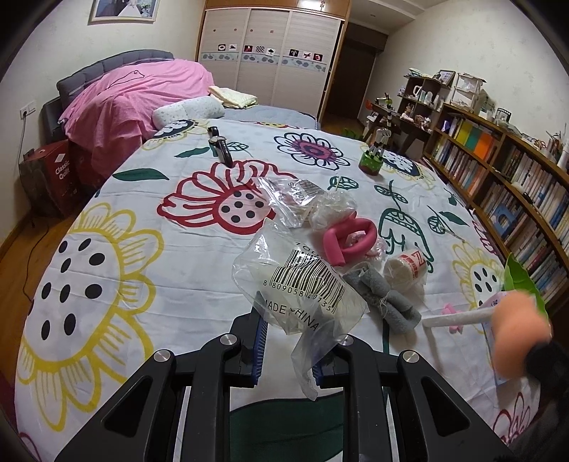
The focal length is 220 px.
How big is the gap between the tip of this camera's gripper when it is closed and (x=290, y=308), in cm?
5.0

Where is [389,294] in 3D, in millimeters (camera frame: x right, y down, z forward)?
(96, 49, 181)

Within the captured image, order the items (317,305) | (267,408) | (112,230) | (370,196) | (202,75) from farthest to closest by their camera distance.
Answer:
(202,75) > (370,196) > (112,230) > (267,408) > (317,305)

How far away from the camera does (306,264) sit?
92 millimetres

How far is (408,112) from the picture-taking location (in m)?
1.926

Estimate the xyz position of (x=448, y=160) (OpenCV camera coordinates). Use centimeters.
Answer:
(125.5, -62.3, 125.7)

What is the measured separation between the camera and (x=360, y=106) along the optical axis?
4083 millimetres

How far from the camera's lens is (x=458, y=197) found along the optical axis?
3.465 feet

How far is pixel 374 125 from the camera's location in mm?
2456

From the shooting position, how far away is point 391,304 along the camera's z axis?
0.177m

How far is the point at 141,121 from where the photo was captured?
3.035 ft

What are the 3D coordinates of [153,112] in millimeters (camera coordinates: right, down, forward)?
(-832, -816, 1019)

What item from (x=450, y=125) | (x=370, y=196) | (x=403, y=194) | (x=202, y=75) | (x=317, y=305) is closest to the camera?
(x=317, y=305)

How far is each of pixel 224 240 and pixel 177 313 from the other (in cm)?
8.8

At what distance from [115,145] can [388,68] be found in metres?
4.569

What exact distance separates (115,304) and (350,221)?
243mm

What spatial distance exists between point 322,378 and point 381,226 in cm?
25.9

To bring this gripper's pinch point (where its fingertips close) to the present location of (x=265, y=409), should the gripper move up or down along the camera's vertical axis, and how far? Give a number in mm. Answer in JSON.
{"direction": "down", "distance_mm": 81}

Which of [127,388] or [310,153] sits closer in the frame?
[127,388]

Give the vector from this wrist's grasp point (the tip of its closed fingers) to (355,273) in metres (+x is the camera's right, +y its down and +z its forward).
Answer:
(0.067, -0.004, 0.071)

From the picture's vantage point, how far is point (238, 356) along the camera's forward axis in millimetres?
72

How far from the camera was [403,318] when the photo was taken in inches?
6.68

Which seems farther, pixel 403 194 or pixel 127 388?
pixel 403 194

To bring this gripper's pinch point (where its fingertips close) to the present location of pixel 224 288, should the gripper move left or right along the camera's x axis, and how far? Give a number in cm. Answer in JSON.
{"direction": "left", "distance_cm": 5.1}

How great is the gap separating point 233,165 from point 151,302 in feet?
0.776

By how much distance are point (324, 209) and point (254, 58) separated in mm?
3742

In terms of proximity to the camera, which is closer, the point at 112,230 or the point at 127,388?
the point at 127,388
